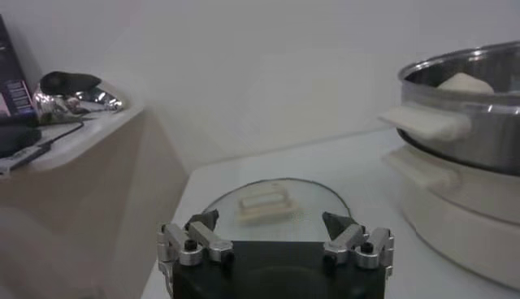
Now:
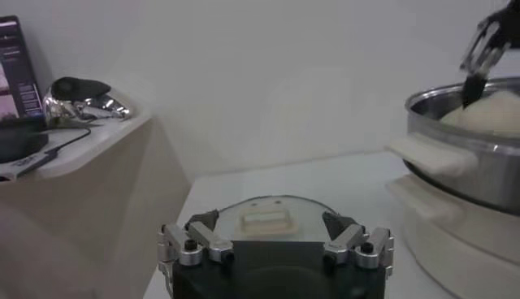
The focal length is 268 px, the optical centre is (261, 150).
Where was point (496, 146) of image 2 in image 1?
[490, 106]
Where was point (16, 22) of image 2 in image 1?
[0, 19]
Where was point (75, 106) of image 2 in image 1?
[67, 100]
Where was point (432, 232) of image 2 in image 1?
[430, 202]
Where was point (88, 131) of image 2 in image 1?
[80, 124]
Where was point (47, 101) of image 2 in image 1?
[37, 98]
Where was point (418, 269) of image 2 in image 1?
[418, 240]
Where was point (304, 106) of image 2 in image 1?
[298, 89]
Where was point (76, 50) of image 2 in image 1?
[63, 44]
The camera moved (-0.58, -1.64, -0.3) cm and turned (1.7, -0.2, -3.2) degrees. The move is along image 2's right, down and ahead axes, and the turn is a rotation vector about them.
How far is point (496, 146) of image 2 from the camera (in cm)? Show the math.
Match in image 1: (490, 106)
Lens distortion: small
Without the rotation = (490, 106) rotated by (-1.7, 0.2, 3.2) degrees = (493, 127)
Parallax in y = 127 - 146 = -19 px
Pixels from centre = 127 - 150 = -23 px
Depth = (focal length * move down - pixels from centre * move ahead) / parallax = (268 * (-1.64) - (-23) * (-0.3)) / (-19) = (-439.52 - 6.9) / (-19) = -446.42 / (-19) = 23.5 cm
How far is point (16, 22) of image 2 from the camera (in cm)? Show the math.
Match in image 1: (0, 19)
Lens distortion: small
Without the rotation = (0, 19) rotated by (-1.7, 0.2, 3.2) degrees = (13, 15)
Parallax in y = 15 - 22 = -7 px, too small to triangulate
Depth ≈ 59.7 cm
